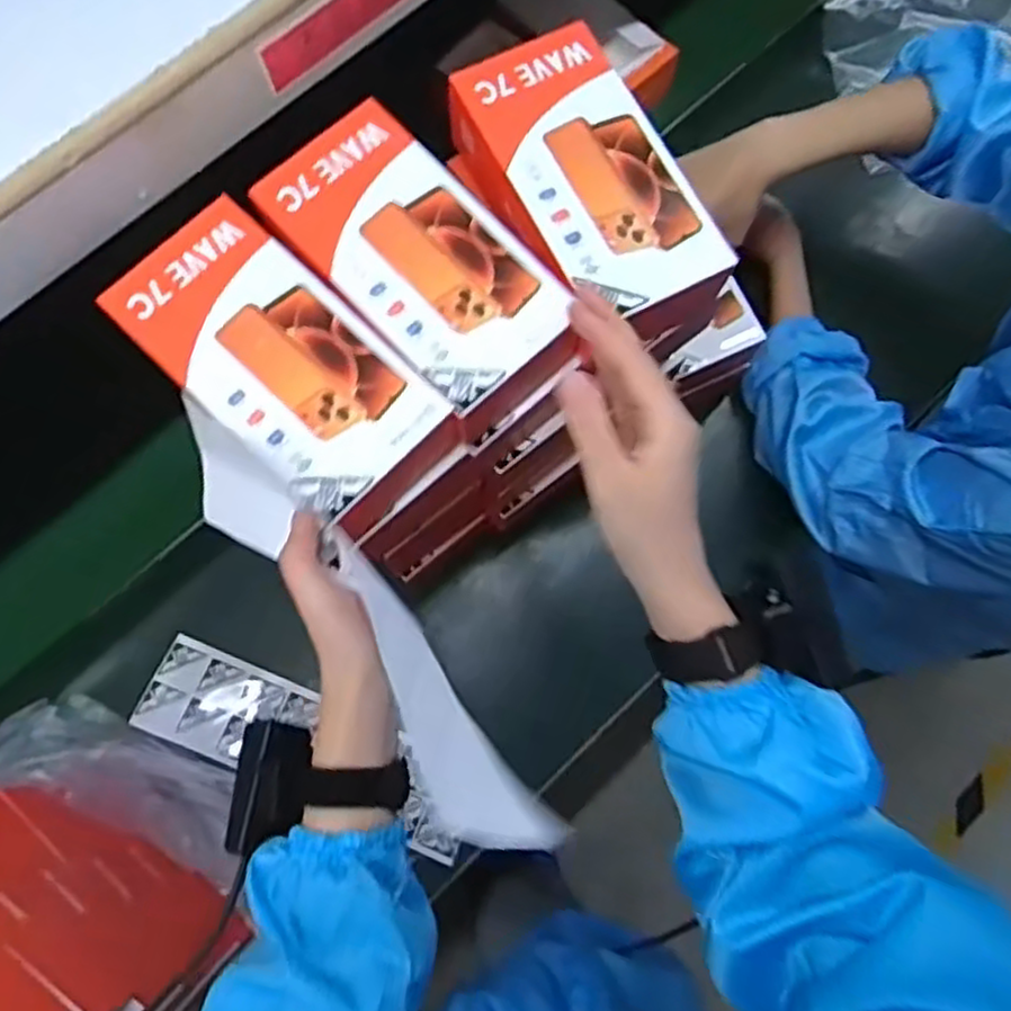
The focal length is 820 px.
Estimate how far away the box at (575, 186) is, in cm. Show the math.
Endpoints: (497, 54), (686, 340)
Actual span: about 20.8 cm
Span in the image = sqrt((686 - 497)^2 + (340 - 54)^2) = 343 px
Distance from the camera = focal length * actual span / span in the image = 820 * 20.8 / 343 = 49.7 cm
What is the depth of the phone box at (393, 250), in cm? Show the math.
Endpoints: (310, 142), (538, 389)
Actual span: about 19.6 cm
Span in the image = sqrt((538 - 310)^2 + (389 - 142)^2) = 336 px
Distance from the camera = focal length * actual span / span in the image = 820 * 19.6 / 336 = 47.8 cm
